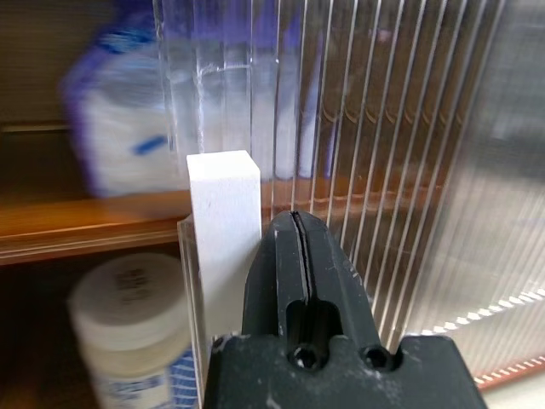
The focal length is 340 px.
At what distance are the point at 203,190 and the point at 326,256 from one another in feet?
0.121

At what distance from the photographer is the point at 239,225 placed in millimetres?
93

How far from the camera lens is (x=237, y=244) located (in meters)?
0.095

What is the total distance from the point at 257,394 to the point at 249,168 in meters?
0.056

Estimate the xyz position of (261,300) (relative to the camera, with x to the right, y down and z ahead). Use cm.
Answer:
(-0.2, 1.9, 6.8)

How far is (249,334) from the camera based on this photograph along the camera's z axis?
6.1 centimetres

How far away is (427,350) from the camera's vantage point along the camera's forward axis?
0.197 feet

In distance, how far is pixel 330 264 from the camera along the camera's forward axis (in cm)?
7.6

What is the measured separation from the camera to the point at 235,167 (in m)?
0.093

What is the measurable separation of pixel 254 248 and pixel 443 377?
55 mm

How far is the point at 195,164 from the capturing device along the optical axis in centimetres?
9.8

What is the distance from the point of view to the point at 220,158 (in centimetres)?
9.9

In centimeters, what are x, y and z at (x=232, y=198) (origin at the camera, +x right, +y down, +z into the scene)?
(-1.1, -0.2, 9.1)

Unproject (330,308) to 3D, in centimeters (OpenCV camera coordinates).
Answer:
(1.2, 2.0, 6.6)

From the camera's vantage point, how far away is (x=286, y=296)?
0.068 meters

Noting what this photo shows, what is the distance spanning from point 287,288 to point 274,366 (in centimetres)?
1.7

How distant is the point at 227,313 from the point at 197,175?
42mm
